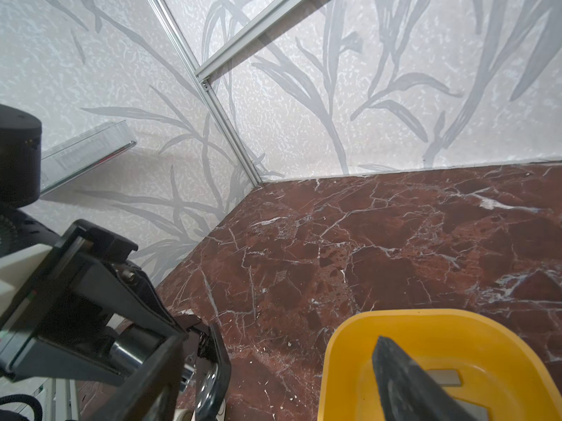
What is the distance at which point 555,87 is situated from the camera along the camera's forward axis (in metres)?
0.364

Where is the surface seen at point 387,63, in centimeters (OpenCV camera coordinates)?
(20.6, -26.9, 47.0)

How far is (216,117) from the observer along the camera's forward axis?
0.832 metres

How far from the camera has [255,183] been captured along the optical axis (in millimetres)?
940

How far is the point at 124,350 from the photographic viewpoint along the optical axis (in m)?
0.145

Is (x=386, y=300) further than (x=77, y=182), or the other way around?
(x=77, y=182)

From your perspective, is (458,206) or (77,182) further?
(77,182)

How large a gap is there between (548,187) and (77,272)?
21.90 inches

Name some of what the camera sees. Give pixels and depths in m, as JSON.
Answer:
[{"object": "yellow tray", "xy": [348, 328], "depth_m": 0.260}, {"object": "black stapler", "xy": [215, 367], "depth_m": 0.160}]

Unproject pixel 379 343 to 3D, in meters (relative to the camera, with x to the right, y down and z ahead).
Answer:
(0.037, 0.047, 0.089)

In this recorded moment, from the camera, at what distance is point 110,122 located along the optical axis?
61.6 centimetres

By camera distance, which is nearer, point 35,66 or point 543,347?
point 543,347

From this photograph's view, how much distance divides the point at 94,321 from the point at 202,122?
734 mm

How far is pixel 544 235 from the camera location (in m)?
0.304

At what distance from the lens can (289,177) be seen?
847mm

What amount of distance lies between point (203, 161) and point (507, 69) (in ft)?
2.501

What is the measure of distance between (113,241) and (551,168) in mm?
579

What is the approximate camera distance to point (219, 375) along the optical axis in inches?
6.11
